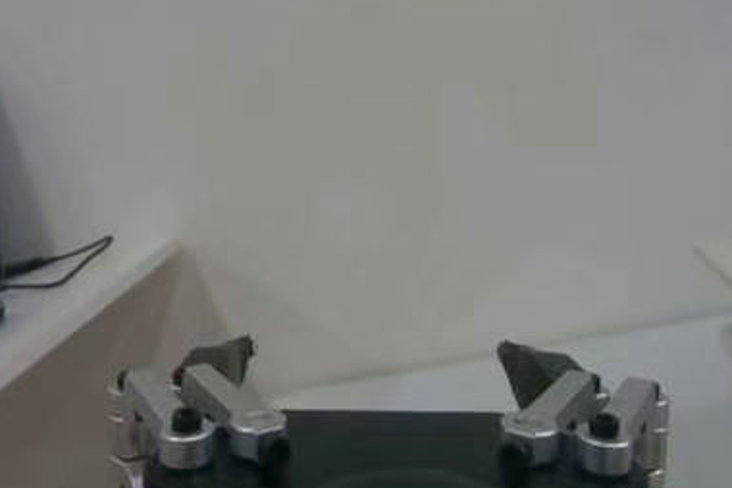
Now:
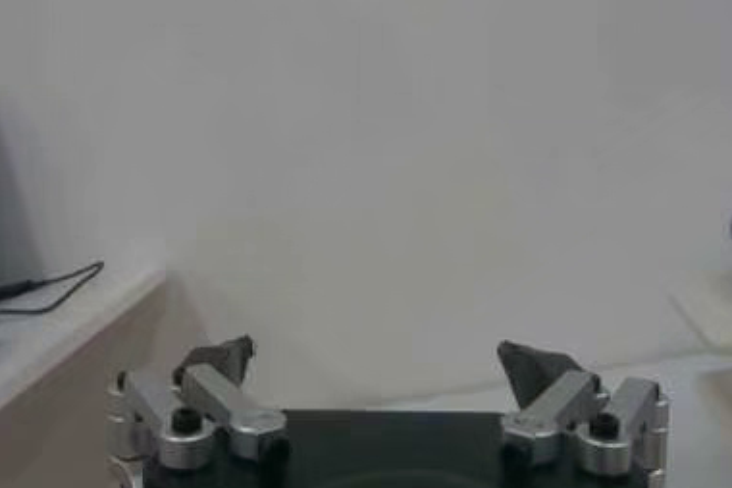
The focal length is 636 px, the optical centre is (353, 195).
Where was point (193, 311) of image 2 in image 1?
[205, 282]
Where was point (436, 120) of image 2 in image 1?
[445, 83]
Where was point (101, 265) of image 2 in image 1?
[110, 239]
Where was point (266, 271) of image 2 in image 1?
[276, 240]
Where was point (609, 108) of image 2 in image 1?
[622, 66]
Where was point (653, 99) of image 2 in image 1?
[667, 55]
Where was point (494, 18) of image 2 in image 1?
out of view
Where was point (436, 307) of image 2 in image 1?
[448, 273]
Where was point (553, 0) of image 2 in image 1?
out of view
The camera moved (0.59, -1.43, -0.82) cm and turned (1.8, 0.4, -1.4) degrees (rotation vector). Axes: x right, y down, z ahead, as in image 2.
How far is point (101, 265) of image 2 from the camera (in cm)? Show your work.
In image 1: (110, 239)
Lens distortion: small
With the camera's turn undone = (110, 239) rotated by (-1.8, -0.4, 1.4) degrees = (103, 253)
Shift in y = 253 - 265 = -12 px
Pixels from centre = 253 - 195 = 58 px
Depth = (focal length * move down - pixels from centre * move ahead) / shift = (636 * (-1.43) - 58 * (-0.82)) / (-12) = (-909.48 - (-47.56)) / (-12) = -861.92 / (-12) = 71.8 cm
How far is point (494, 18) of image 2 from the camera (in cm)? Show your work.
In image 1: out of view, so can't triangulate
Depth ≈ 63.4 cm
